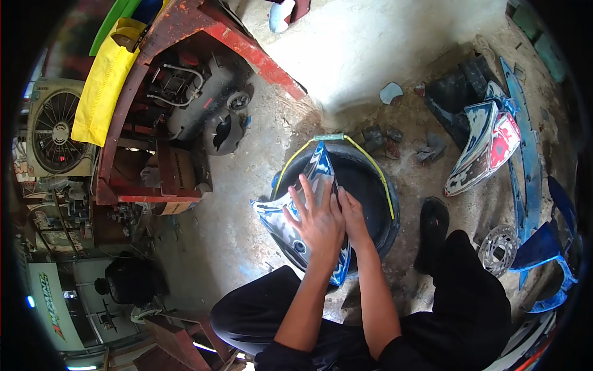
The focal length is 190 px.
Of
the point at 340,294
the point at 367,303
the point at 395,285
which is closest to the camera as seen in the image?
the point at 367,303

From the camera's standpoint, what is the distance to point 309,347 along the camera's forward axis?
0.27 m

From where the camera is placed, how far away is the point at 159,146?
789mm

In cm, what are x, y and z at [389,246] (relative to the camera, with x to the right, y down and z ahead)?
(19.9, 12.2, 38.0)

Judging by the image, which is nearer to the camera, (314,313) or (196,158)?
(314,313)

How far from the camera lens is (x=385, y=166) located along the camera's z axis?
2.031ft

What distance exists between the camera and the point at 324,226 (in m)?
0.35

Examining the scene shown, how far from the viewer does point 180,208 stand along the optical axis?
3.008 feet

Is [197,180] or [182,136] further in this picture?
[197,180]

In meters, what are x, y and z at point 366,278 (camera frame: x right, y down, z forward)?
(0.137, 0.178, 0.348)

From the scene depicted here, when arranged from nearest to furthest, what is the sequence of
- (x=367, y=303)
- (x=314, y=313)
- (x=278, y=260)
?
(x=314, y=313)
(x=367, y=303)
(x=278, y=260)

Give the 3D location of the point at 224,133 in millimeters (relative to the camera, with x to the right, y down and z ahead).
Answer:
(-410, -317, 940)

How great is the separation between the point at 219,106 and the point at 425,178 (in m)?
0.96

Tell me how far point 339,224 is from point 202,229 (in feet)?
3.21

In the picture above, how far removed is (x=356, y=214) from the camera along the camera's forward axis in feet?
1.28

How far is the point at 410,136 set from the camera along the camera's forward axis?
561mm

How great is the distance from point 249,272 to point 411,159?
900 millimetres

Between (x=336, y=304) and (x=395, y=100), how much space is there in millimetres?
841

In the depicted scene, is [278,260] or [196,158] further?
[196,158]

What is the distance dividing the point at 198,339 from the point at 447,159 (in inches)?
84.39

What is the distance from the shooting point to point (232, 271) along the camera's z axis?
955mm

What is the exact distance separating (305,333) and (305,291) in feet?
0.28

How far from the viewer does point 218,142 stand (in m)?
0.95
